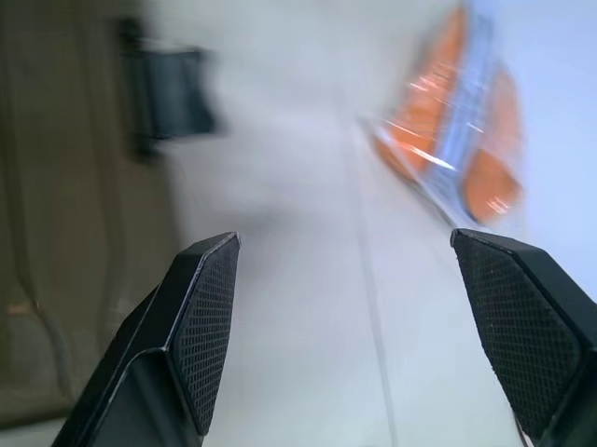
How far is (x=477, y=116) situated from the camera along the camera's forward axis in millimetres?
329

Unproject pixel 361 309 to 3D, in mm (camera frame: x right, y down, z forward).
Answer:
(47, 61, 257)

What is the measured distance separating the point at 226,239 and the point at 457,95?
285mm

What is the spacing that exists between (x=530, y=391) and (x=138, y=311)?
0.238 ft

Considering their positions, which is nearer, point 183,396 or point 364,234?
point 183,396

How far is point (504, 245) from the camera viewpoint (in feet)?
0.26

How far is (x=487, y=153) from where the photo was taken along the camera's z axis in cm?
34.4

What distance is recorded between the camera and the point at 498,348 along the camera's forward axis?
0.08m

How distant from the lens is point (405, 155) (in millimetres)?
304

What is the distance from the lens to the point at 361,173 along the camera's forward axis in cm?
28.7

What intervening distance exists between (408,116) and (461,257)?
228 millimetres

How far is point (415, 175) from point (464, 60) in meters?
0.11

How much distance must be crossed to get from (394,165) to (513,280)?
9.93 inches

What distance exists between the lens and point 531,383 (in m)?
0.07

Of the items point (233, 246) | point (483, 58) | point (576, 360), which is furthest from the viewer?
point (483, 58)

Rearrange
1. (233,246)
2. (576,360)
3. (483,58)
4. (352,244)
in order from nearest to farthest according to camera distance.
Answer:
(576,360) → (233,246) → (352,244) → (483,58)

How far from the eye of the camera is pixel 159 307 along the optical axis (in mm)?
64

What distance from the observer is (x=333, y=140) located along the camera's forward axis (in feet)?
0.89

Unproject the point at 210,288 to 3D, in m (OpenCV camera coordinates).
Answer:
(-0.017, 0.014, 0.077)

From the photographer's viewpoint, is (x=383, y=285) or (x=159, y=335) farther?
(x=383, y=285)

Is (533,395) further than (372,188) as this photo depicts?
No

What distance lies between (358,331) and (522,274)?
19.2cm

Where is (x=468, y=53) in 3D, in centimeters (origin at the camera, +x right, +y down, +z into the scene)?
(15.3, -14.9, 32.2)
